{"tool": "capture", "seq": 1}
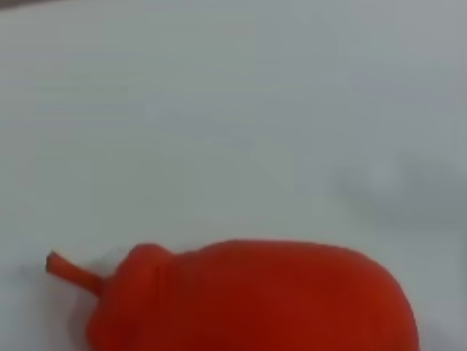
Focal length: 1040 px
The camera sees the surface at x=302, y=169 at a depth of 14.3 inches.
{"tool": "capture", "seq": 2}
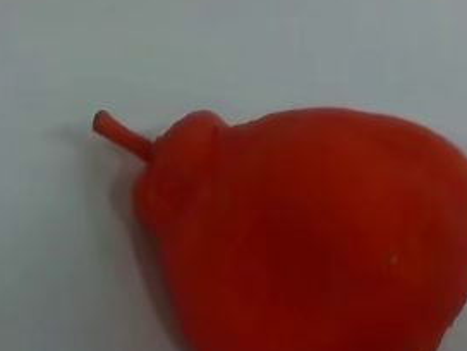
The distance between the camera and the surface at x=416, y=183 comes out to 9.8 inches.
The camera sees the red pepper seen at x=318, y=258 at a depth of 9.4 inches.
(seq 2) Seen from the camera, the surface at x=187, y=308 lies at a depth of 10.1 inches.
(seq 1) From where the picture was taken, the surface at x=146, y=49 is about 14.3 inches away.
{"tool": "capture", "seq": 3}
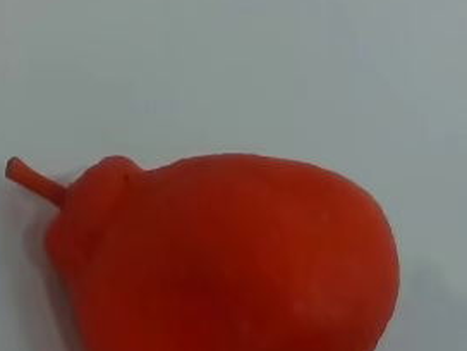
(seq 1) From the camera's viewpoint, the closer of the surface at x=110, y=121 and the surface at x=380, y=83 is the surface at x=110, y=121.
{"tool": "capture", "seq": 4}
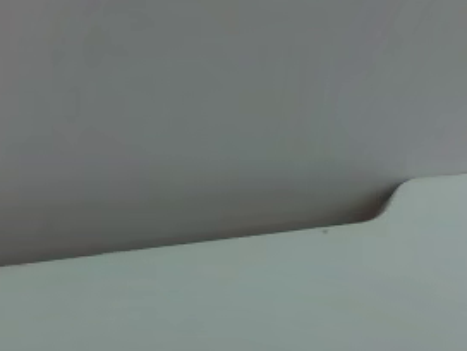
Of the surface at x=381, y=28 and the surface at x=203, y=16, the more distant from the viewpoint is the surface at x=381, y=28.
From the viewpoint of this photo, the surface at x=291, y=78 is 16.5 inches away.
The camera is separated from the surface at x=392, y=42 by 17.1 inches.
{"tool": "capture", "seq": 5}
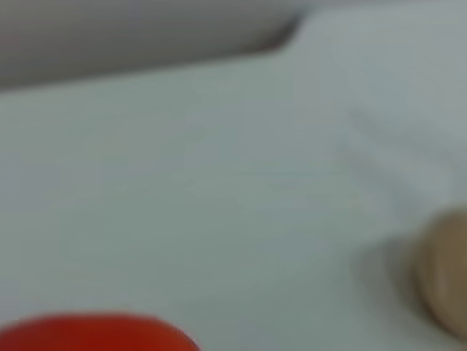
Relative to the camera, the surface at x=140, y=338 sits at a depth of 9.9 inches.
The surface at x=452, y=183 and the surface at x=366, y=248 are 3.0 inches apart.
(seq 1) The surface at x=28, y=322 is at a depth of 11.6 inches.
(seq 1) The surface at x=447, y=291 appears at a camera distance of 14.2 inches.
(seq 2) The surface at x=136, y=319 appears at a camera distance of 10.5 inches.
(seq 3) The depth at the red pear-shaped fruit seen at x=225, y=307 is 9.3 inches.
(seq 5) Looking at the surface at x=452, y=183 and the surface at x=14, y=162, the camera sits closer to the surface at x=14, y=162.
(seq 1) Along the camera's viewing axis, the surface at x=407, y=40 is 16.3 inches out.
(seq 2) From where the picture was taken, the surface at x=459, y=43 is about 15.0 inches away.
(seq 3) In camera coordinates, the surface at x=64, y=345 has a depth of 10.5 inches.
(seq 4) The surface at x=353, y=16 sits 16.0 inches from the camera.
